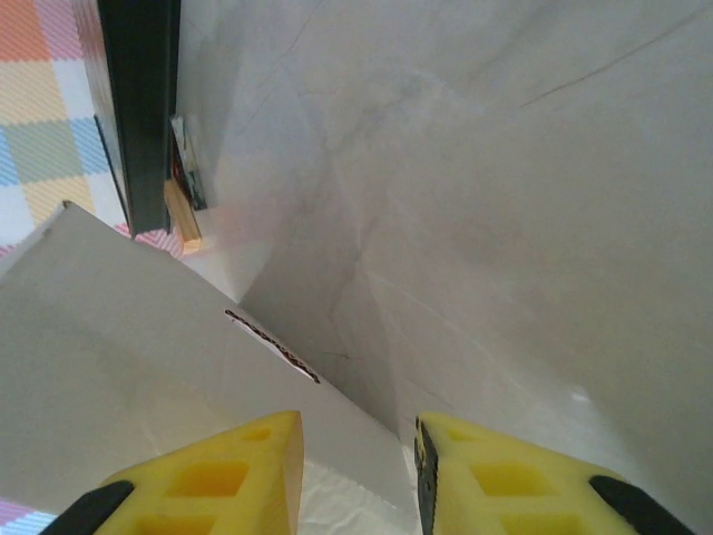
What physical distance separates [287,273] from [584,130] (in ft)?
0.52

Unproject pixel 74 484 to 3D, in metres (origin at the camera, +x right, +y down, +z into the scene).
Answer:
(-0.057, 0.044, 0.089)

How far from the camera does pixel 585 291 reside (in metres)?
0.08

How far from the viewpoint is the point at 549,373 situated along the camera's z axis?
91 millimetres

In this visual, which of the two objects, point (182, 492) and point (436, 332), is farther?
point (436, 332)

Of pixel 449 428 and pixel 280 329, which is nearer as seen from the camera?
pixel 449 428

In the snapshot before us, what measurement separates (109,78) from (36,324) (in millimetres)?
260

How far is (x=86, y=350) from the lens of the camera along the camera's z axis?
92 mm

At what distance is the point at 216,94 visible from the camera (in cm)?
23.6

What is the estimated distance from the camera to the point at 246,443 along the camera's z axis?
0.08m

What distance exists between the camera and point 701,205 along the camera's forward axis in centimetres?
6.1

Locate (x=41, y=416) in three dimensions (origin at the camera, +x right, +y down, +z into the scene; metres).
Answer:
(-0.062, 0.029, 0.086)

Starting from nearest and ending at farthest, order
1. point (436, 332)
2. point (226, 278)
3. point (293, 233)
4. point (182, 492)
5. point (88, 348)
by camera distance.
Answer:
point (182, 492) → point (88, 348) → point (436, 332) → point (293, 233) → point (226, 278)

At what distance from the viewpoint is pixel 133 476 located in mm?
66

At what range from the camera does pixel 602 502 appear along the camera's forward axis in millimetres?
58

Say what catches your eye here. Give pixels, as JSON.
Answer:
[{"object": "box", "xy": [135, 336]}]

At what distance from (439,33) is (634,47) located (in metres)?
0.04
